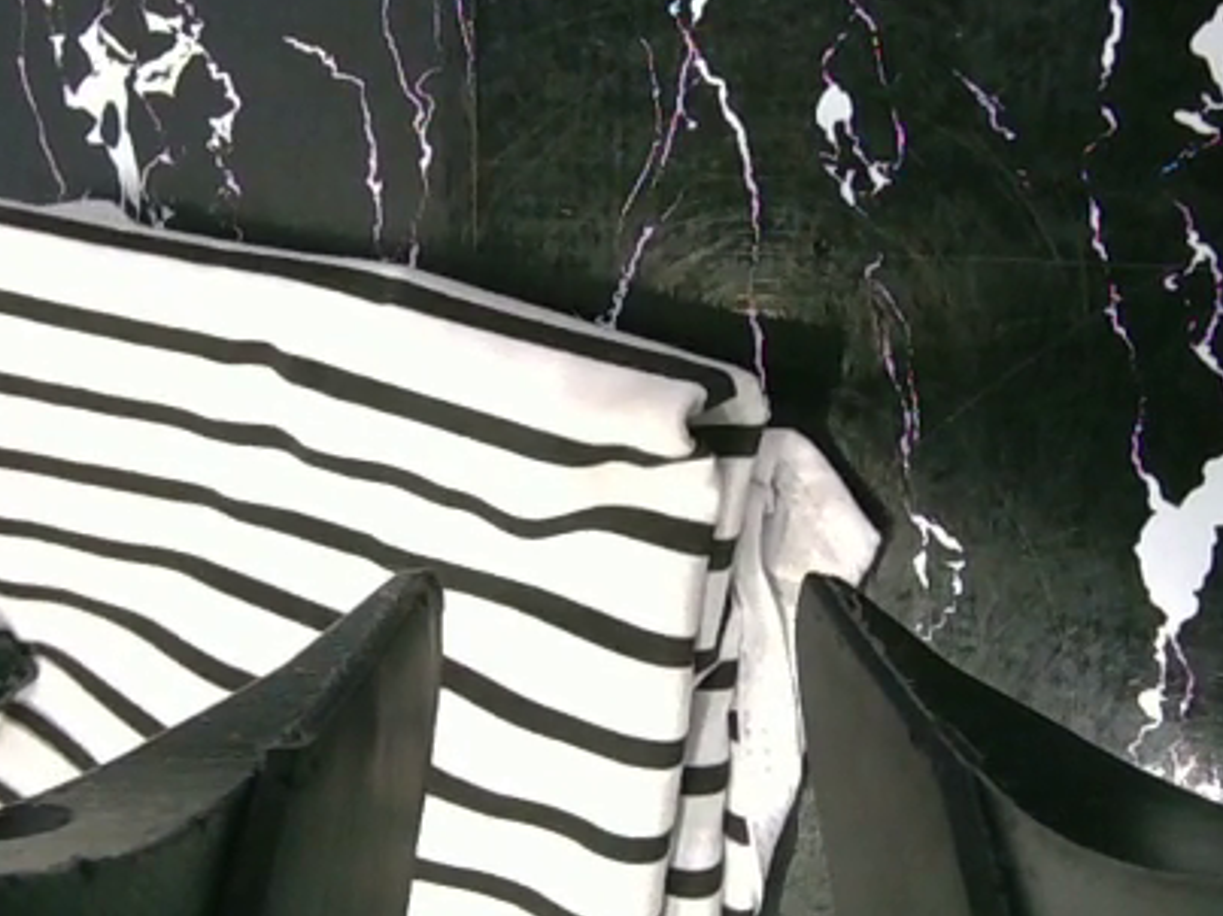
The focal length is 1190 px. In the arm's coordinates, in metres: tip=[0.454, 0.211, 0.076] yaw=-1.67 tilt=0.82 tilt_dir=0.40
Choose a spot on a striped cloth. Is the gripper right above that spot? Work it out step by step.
Striped cloth: pixel (201, 435)
Where the gripper would land: (752, 525)
Offset right in the image: about -0.115 m
Offset up in the image: about 0.008 m
Image right, in the arm's axes = (cos(yaw), sin(yaw)) = (cos(-1.67), sin(-1.67)) = (-0.099, -0.995)
Image up, in the arm's axes = (-sin(yaw), cos(yaw)) = (0.995, -0.099)
Move = offset right * image right + offset up * image up = -0.115 * (-0.099, -0.995) + 0.008 * (0.995, -0.099) = (0.019, 0.114) m
New position = tip + move = (0.454, 0.211) + (0.019, 0.114) = (0.473, 0.325) m
Distance to move = sqrt(0.019^2 + 0.114^2) = 0.116 m
Lined up (within 0.02 m)? 0.116 >= 0.02, so no
